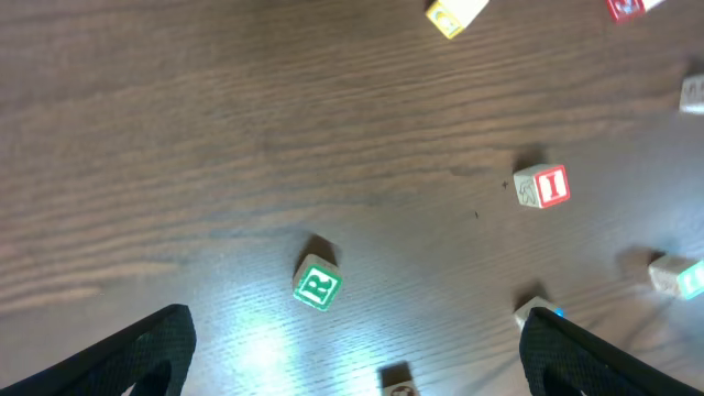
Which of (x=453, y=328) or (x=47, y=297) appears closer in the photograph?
(x=47, y=297)

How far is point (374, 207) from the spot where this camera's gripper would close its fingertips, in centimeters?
21.6

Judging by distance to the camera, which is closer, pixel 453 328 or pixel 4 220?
pixel 4 220

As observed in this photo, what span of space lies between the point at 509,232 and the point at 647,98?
0.191 m

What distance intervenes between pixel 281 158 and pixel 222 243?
8.4 centimetres

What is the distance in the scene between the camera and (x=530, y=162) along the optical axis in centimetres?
33.0

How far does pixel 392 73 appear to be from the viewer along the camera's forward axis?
29.9cm

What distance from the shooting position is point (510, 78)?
12.51 inches

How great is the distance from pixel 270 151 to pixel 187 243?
9.9cm

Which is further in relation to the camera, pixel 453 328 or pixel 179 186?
pixel 453 328

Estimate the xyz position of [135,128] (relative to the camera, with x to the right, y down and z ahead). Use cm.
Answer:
(-16.7, -5.4, 27.0)

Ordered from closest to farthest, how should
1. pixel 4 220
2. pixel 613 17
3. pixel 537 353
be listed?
pixel 537 353
pixel 4 220
pixel 613 17

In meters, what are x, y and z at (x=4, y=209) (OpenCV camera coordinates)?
(-0.257, 0.008, 0.260)

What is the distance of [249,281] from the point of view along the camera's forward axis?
0.296 m

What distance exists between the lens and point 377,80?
0.298 metres

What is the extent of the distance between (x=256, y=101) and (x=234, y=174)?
0.060 m

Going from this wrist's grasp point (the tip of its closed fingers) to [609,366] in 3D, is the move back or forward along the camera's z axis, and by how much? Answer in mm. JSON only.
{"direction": "back", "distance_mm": 31}

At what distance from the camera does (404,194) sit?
0.312 meters

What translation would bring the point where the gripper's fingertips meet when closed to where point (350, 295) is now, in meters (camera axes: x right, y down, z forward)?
(-0.003, 0.051, 0.219)

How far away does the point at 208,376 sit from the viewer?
11.79 inches

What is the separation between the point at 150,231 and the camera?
0.279 metres

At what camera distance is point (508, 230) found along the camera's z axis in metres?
0.334

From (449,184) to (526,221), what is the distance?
8.7 centimetres

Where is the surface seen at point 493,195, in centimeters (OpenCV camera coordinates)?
(12.7, -0.3, 32.7)

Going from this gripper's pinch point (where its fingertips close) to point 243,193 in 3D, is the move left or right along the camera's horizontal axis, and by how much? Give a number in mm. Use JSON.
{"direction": "left", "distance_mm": 89}

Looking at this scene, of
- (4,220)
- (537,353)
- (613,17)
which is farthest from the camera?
(613,17)

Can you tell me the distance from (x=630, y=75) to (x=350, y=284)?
0.332 meters
